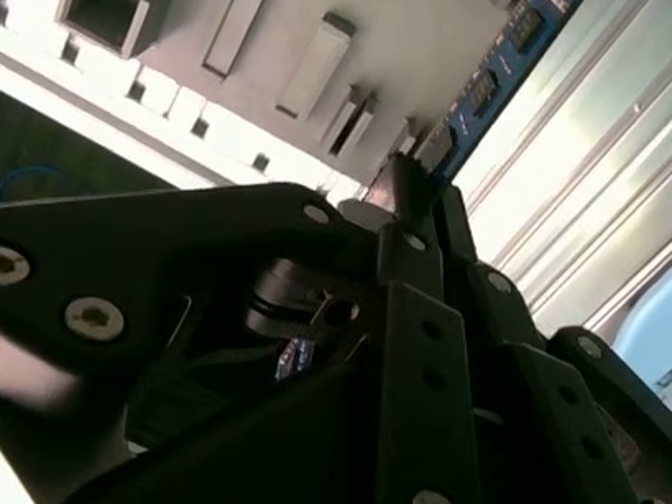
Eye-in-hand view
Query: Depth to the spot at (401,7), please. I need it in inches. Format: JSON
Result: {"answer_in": 12.8}
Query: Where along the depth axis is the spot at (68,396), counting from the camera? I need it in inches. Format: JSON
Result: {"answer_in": 2.8}
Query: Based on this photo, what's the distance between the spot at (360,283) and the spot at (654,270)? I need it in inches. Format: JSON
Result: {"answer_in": 13.4}
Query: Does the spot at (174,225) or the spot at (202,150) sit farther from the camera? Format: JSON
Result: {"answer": "spot at (202,150)"}
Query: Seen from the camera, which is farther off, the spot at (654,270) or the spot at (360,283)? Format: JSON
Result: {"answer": "spot at (654,270)"}
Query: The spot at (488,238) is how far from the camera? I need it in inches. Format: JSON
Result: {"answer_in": 15.7}
